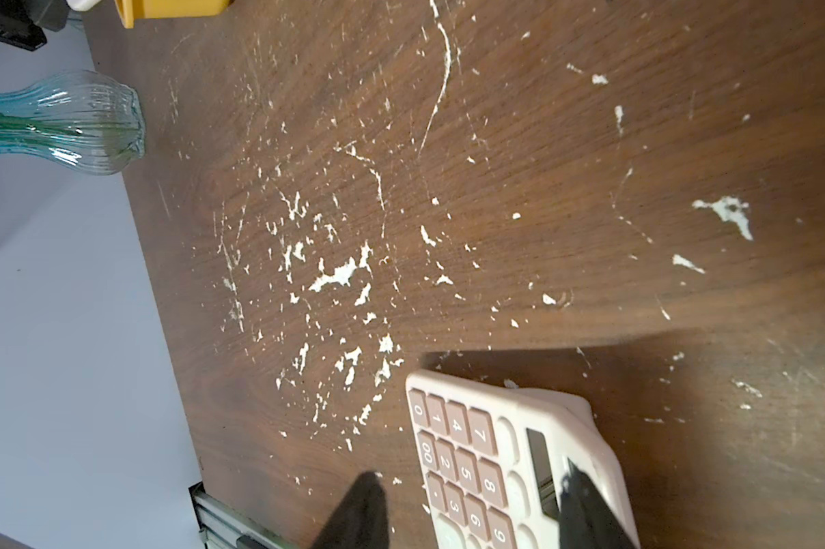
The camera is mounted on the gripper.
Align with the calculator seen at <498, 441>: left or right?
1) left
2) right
2
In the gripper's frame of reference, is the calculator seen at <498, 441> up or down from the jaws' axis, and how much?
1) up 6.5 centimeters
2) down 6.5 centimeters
2
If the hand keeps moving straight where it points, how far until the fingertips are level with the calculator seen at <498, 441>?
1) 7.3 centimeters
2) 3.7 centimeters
1
